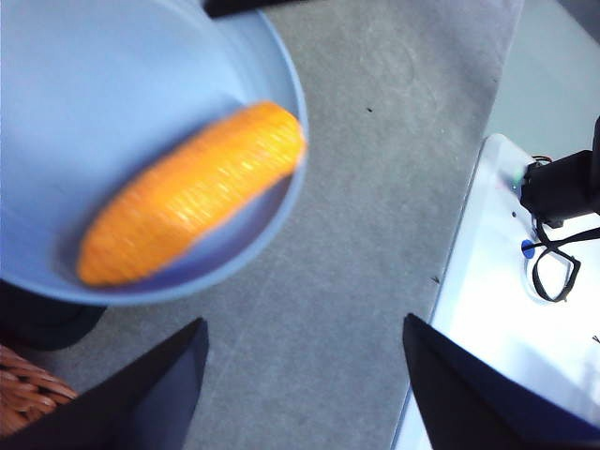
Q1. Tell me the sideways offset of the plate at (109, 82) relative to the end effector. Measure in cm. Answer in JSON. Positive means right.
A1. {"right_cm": -11.3}

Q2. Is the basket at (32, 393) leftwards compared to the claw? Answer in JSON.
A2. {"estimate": true}

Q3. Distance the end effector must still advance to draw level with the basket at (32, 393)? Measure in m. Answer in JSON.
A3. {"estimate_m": 0.041}

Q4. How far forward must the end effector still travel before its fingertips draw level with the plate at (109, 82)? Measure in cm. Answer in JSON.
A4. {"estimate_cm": 15.1}

